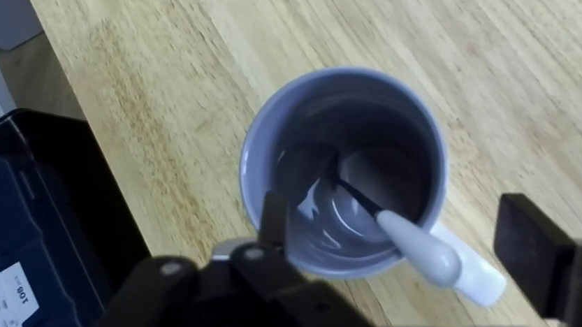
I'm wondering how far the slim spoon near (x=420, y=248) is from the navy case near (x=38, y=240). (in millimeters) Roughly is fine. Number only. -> 593
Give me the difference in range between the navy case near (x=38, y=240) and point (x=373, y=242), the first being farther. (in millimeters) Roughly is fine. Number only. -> 337
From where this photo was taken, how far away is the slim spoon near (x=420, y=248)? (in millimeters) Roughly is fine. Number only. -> 179
